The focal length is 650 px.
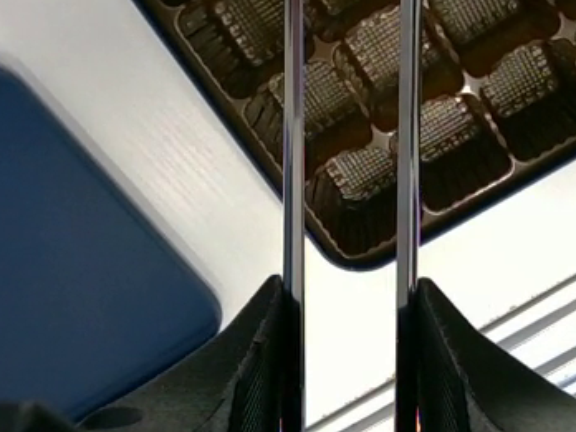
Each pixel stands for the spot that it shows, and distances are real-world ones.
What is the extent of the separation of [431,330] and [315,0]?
21.2cm

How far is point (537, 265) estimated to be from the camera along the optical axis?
34.5cm

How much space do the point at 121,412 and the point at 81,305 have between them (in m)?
0.313

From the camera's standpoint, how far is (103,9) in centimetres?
30.4

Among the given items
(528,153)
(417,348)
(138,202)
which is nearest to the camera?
(417,348)

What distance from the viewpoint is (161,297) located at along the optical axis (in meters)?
0.367

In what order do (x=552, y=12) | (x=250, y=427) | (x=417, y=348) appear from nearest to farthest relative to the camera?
(x=250, y=427)
(x=417, y=348)
(x=552, y=12)

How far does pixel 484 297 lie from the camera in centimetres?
35.6

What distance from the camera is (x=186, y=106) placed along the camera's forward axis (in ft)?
1.054

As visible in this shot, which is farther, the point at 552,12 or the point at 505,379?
the point at 552,12

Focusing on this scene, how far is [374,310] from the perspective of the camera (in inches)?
14.36

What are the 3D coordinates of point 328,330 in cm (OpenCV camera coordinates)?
(2.4, 6.5, 37.2)

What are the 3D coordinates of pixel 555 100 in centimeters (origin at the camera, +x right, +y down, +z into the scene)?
(12.3, -5.3, 28.7)

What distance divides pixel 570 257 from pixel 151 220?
0.741ft

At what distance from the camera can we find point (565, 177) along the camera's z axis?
322 millimetres

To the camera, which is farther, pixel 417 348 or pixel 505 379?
pixel 417 348

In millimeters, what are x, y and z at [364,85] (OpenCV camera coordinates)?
(36, -61, 301)

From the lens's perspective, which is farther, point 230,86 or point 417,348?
point 230,86

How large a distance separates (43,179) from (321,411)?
20.7 centimetres

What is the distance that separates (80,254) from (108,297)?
0.095 ft

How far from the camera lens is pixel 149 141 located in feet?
1.084

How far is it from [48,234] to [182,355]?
0.327 ft

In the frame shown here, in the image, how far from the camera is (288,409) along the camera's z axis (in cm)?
12.2
